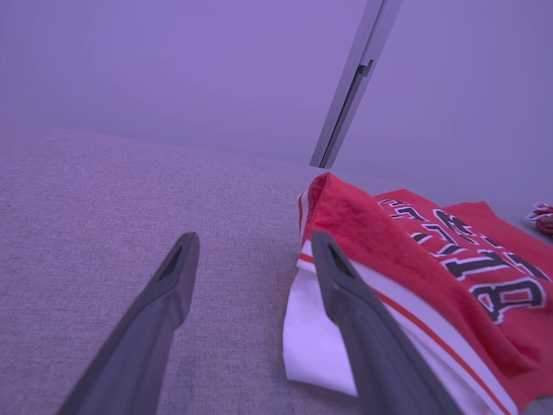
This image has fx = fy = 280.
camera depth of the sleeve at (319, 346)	14.9 cm
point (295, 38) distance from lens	55.5 cm
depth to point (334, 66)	59.7 cm
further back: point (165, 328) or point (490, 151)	point (490, 151)
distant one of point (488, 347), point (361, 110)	point (361, 110)
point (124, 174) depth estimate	26.7 cm
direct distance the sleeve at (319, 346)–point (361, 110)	62.6 cm
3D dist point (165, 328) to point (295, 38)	60.8 cm
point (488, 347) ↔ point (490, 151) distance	79.6 cm
